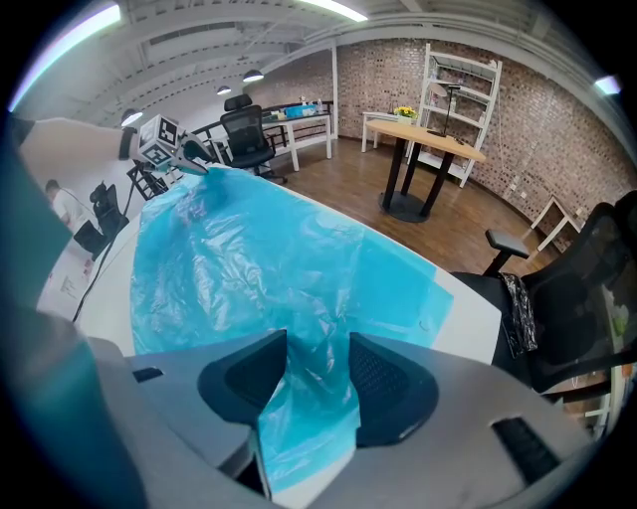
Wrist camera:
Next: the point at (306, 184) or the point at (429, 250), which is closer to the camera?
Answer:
The point at (429, 250).
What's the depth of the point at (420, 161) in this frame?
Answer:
2.27 meters.
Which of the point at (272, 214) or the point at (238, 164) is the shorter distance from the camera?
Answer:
The point at (272, 214).
